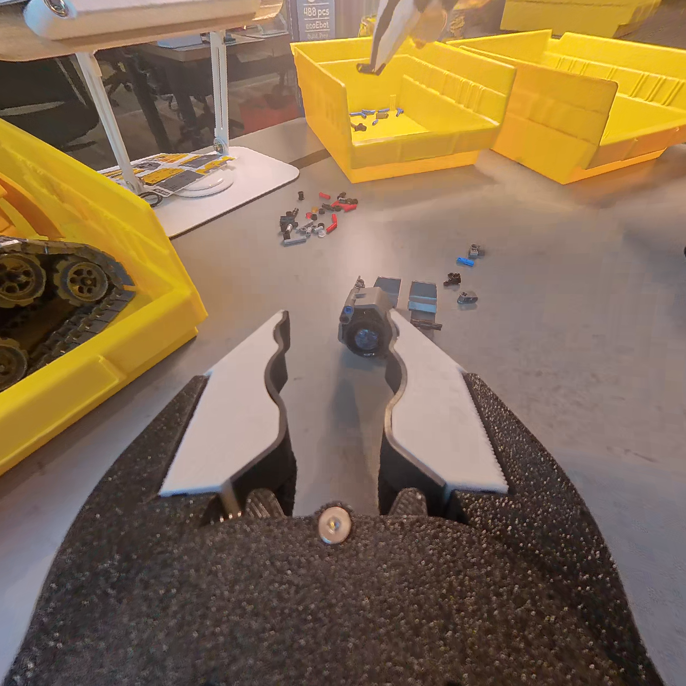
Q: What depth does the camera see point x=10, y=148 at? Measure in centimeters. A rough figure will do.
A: 26 centimeters.
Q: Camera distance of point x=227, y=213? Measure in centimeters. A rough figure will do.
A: 34 centimeters.
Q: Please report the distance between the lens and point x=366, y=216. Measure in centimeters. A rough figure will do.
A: 34 centimeters.
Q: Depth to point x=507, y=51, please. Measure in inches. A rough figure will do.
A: 19 inches.
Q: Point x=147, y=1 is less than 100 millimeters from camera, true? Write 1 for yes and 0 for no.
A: 0
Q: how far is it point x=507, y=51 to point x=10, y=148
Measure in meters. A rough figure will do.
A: 0.69 meters.
